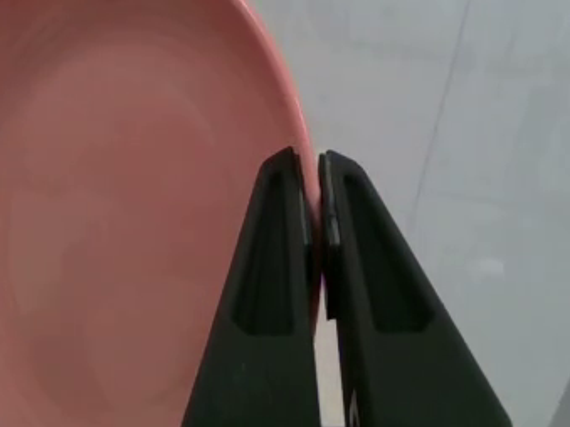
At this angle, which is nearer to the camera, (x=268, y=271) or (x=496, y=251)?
(x=268, y=271)

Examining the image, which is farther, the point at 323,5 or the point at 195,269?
the point at 323,5

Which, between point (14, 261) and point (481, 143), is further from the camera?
point (481, 143)

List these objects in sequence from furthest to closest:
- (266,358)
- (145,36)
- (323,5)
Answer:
(323,5) → (145,36) → (266,358)

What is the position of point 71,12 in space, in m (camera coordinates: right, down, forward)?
(-0.064, -0.060, 0.159)

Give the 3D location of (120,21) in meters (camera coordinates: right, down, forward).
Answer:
(-0.048, -0.056, 0.155)

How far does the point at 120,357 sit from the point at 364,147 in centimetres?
80.6

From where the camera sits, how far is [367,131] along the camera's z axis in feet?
3.04

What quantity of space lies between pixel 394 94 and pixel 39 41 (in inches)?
30.93

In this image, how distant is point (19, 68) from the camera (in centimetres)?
16.9

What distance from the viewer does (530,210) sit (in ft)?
3.27

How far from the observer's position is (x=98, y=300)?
17.1cm

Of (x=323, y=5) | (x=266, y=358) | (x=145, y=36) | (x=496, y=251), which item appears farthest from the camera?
(x=496, y=251)

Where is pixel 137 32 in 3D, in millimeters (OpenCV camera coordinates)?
(-43, -52, 155)

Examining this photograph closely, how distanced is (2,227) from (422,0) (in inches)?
30.94

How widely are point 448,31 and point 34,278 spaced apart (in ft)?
2.65

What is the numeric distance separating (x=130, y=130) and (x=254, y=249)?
8.1cm

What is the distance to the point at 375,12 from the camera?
83.5 cm

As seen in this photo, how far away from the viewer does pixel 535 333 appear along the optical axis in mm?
1128

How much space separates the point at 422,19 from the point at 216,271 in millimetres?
791

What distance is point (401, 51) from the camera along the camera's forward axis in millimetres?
863

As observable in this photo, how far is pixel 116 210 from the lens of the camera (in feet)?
0.55

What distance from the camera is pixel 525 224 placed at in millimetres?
1008
